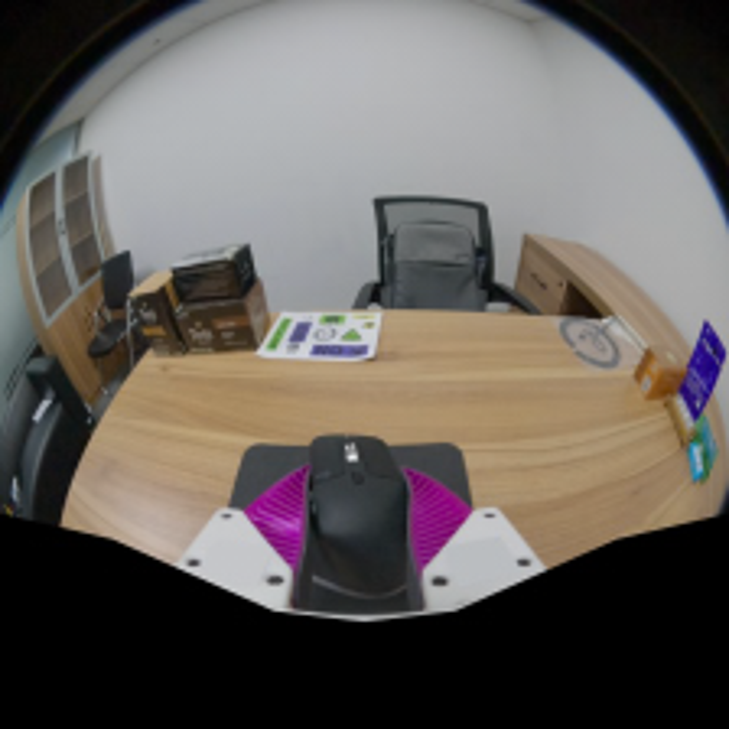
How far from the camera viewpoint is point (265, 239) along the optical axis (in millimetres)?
1496

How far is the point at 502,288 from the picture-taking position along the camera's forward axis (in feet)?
3.025

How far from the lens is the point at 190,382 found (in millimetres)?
414

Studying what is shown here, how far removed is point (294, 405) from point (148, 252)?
2057mm

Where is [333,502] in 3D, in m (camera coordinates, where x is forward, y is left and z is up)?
(0.115, 0.014, -0.062)

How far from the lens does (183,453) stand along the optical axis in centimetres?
30.9

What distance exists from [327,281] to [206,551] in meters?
1.696

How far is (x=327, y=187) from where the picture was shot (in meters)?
1.297

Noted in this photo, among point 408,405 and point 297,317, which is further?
point 297,317

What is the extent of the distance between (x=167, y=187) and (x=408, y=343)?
1.884 m

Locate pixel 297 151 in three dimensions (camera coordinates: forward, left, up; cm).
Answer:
(115.7, 35.4, 111.7)

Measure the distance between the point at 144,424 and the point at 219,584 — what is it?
0.421 metres

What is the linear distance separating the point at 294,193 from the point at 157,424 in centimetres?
141.3

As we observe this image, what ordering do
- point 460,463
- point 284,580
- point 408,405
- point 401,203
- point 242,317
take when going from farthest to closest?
1. point 401,203
2. point 242,317
3. point 408,405
4. point 460,463
5. point 284,580

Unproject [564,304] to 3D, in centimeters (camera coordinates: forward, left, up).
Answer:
(82.9, -72.4, 21.4)

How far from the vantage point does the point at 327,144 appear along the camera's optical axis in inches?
44.67

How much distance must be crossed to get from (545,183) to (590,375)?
4.654ft

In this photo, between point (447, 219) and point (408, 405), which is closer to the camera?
point (408, 405)

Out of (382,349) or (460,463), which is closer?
(460,463)

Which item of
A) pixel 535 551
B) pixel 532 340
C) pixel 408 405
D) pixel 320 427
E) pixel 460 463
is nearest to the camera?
pixel 535 551

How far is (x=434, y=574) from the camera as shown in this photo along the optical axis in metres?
0.066

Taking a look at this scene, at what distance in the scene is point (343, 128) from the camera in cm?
107.0

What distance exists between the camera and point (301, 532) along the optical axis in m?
0.090
